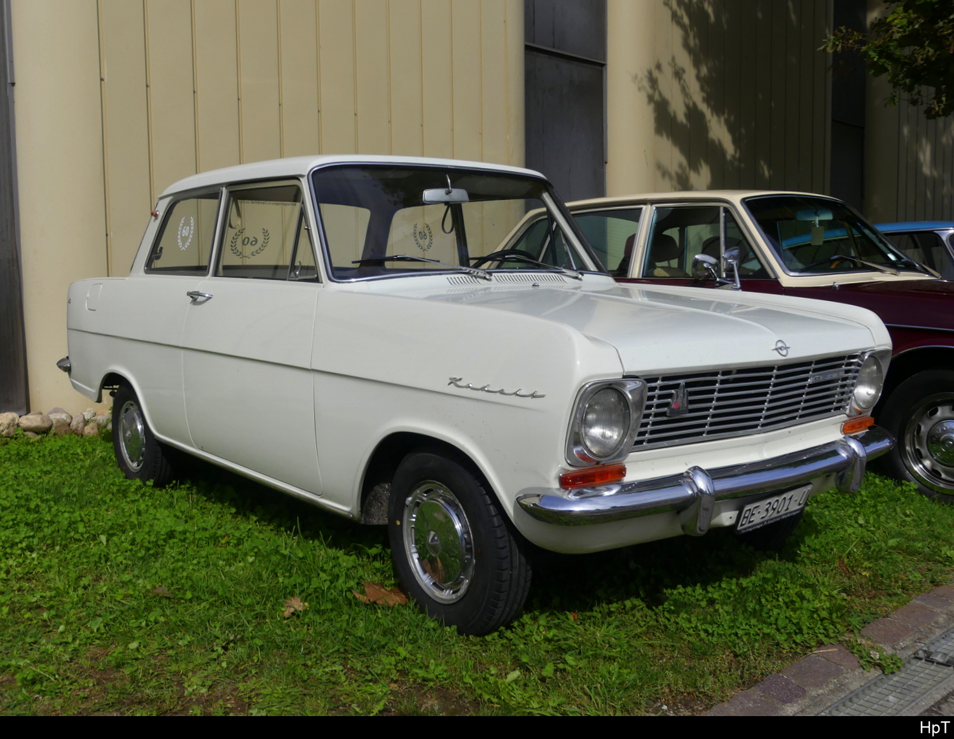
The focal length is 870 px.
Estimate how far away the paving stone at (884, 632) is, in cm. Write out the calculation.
Edge pixels: (870, 623), (911, 642)
True size ≈ 17.3 cm
Size in the image = √((911 - 870)² + (642 - 623)²) = 45 px
Depth = focal length × true size / size in the image = 870 × 17.3 / 45 = 334.5 cm
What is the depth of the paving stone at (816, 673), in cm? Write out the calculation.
Edge pixels: (781, 674), (843, 670)
True size ≈ 21.3 cm
Size in the image = √((843 - 781)² + (674 - 670)²) = 62 px
Depth = focal length × true size / size in the image = 870 × 21.3 / 62 = 298.9 cm
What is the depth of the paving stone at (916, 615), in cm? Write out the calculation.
Edge pixels: (889, 616), (943, 616)
True size ≈ 21.1 cm
Size in the image = 943 - 889 = 54 px
Depth = focal length × true size / size in the image = 870 × 21.1 / 54 = 339.9 cm
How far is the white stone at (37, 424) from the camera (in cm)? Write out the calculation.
Edge pixels: (18, 419), (52, 426)
True size ≈ 25.2 cm
Size in the image = √((52 - 18)² + (426 - 419)²) = 35 px
Depth = focal length × true size / size in the image = 870 × 25.2 / 35 = 626.4 cm
